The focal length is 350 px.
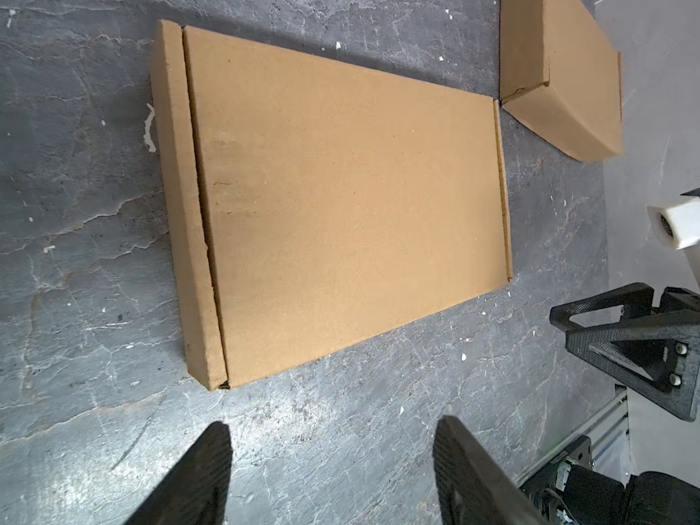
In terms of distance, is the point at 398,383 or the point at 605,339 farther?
the point at 398,383

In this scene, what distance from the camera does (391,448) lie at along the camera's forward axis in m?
0.302

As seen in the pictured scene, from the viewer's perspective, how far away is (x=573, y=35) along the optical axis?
43.7cm

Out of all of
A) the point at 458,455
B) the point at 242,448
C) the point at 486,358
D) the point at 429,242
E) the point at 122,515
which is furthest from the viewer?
the point at 486,358

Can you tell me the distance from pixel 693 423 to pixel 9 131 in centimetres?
94.4

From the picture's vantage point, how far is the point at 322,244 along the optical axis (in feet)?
0.647

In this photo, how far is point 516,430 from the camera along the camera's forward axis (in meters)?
0.439

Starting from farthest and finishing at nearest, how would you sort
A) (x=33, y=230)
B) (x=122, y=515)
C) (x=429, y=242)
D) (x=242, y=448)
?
1. (x=429, y=242)
2. (x=242, y=448)
3. (x=122, y=515)
4. (x=33, y=230)

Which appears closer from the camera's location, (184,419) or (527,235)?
(184,419)

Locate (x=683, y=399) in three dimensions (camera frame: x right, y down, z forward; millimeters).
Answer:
(221, 84, 245)

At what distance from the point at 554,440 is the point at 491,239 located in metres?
0.349

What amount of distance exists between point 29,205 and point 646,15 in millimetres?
939

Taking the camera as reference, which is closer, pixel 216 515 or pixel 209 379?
pixel 216 515

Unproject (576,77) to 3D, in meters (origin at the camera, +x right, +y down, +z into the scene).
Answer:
(0.287, -0.220, 0.442)

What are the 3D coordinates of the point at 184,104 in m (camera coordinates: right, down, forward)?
(-0.076, -0.068, 0.151)

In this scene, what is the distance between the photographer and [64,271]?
6.41 inches

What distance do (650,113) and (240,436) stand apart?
32.93 inches

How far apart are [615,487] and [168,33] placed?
61.0 cm

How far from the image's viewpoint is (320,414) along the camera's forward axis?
10.12 inches

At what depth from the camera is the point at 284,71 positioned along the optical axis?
7.14 inches

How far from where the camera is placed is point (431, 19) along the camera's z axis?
1.120ft

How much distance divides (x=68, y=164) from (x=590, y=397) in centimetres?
72.4

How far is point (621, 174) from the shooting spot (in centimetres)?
68.6
